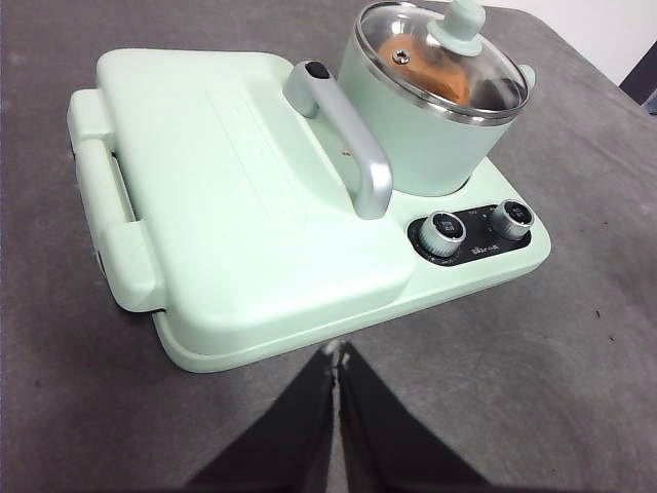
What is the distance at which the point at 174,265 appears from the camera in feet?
0.850

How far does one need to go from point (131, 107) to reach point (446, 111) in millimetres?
224

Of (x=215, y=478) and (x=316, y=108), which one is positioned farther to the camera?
(x=316, y=108)

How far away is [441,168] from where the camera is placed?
1.286ft

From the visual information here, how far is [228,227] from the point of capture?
285mm

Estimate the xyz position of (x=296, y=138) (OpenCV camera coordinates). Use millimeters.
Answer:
(-31, -84, 358)

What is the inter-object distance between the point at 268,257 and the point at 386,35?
25.2 cm

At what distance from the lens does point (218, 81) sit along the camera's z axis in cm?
37.3

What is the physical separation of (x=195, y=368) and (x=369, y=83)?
0.797 ft

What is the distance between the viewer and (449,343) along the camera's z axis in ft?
1.287

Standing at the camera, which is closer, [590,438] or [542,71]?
[590,438]

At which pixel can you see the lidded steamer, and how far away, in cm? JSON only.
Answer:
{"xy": [421, 134], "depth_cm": 36.3}

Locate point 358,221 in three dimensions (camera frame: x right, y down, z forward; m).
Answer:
(0.016, -0.018, 0.321)

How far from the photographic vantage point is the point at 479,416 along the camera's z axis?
358 millimetres

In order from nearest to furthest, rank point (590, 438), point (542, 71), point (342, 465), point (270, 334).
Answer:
point (270, 334)
point (342, 465)
point (590, 438)
point (542, 71)

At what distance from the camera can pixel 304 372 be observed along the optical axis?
0.103 meters

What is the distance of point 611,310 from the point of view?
1.584ft

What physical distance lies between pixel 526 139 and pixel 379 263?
0.450 meters
